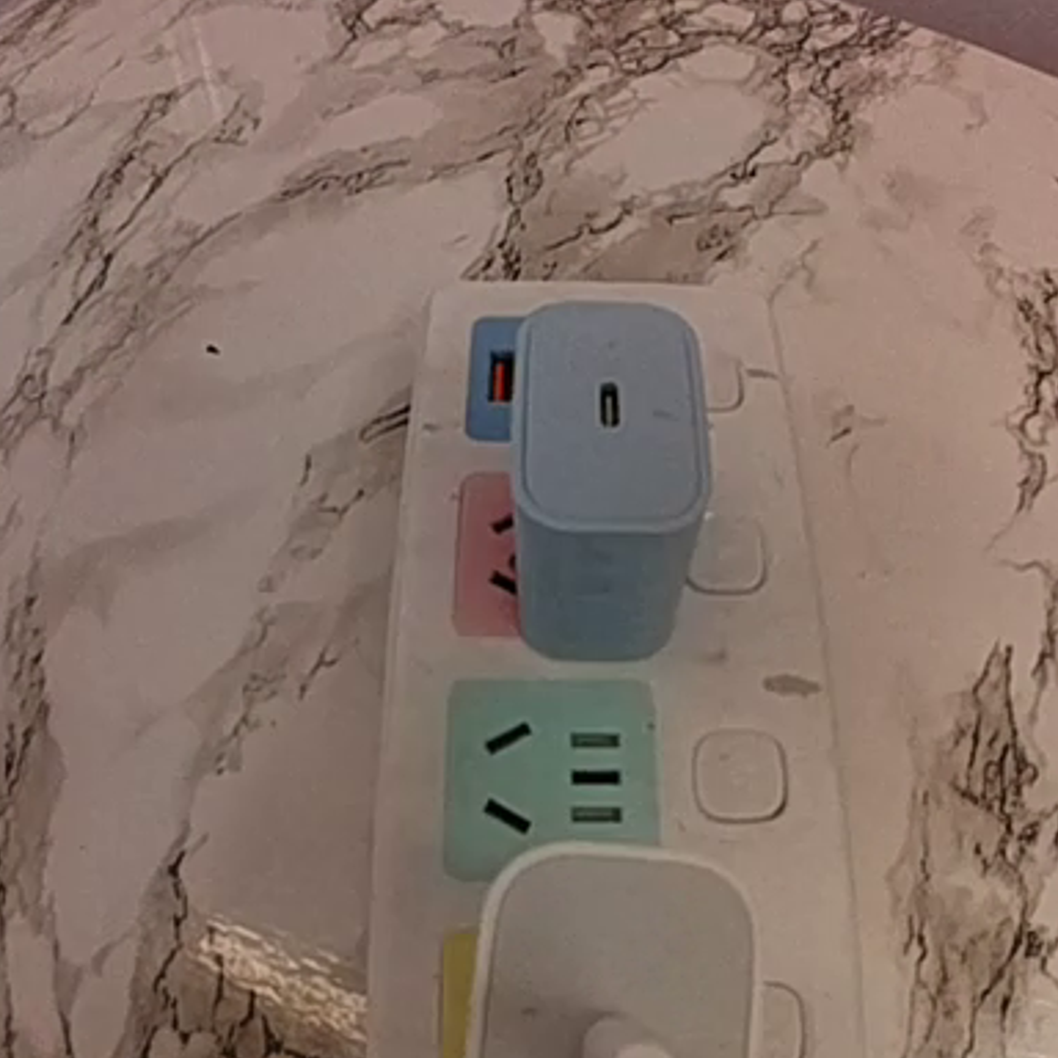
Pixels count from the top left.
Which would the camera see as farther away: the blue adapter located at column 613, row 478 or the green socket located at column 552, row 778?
The green socket

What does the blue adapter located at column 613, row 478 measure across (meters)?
Approximately 0.027 meters

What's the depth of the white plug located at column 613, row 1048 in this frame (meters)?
Approximately 0.076 meters

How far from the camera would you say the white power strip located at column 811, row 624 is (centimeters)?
Approximately 16.3 centimeters

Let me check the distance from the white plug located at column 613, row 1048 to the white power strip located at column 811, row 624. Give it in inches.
Approximately 4.0 inches

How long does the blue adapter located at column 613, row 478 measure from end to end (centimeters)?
Approximately 5.8 centimeters

